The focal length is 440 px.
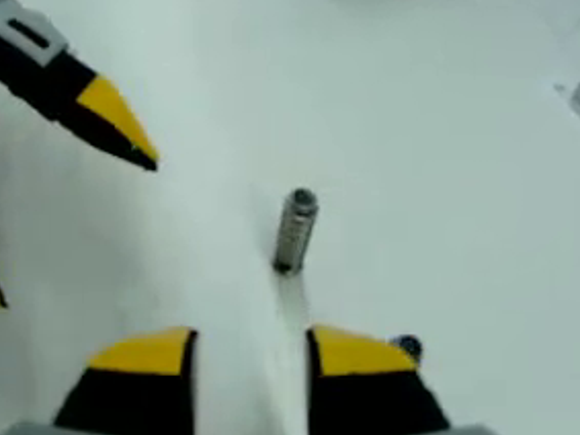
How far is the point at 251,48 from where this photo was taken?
0.359 metres

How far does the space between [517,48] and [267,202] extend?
0.384m

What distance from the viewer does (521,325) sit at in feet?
0.727

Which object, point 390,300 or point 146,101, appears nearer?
point 390,300

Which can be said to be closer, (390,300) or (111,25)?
(390,300)

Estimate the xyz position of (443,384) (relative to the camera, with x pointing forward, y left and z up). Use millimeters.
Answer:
(199, -78, -88)

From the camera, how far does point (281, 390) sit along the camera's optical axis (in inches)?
7.50

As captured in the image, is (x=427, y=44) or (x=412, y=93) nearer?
(x=412, y=93)

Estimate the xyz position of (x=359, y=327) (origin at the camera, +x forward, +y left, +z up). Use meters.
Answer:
(0.215, -0.036, -0.057)

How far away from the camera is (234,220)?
24.6cm

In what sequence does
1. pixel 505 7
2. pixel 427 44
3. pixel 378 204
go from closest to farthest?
pixel 378 204
pixel 427 44
pixel 505 7

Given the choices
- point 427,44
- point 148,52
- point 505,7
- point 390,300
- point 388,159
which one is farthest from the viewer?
point 505,7

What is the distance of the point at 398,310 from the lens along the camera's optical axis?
0.223 meters

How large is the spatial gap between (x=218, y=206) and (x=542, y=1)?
0.662 m

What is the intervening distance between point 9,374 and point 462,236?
0.264 meters

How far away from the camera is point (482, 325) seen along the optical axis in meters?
0.221

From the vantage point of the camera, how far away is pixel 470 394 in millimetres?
196

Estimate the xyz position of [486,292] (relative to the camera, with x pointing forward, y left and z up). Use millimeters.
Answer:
(234, -115, -48)

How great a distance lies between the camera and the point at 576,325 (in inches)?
8.77

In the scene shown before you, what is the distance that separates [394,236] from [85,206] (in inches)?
7.23

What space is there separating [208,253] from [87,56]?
0.225m

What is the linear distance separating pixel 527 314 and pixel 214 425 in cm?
18.2

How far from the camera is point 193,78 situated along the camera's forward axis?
0.322 meters
